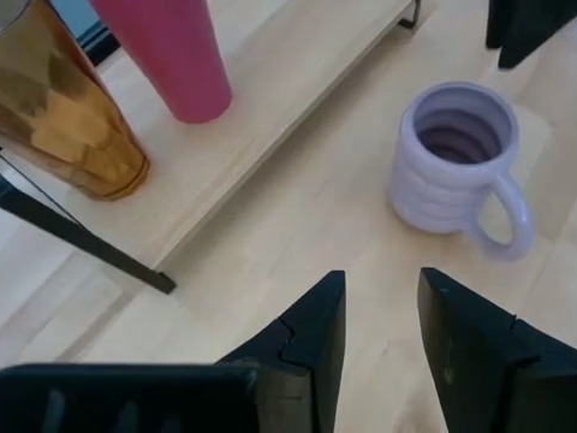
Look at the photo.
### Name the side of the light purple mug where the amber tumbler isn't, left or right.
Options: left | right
right

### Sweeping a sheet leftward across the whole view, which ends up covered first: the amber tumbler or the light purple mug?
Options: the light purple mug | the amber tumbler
the light purple mug

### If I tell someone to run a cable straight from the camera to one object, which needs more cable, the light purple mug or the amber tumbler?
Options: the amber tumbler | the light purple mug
the light purple mug

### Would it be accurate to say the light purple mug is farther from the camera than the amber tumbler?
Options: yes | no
yes

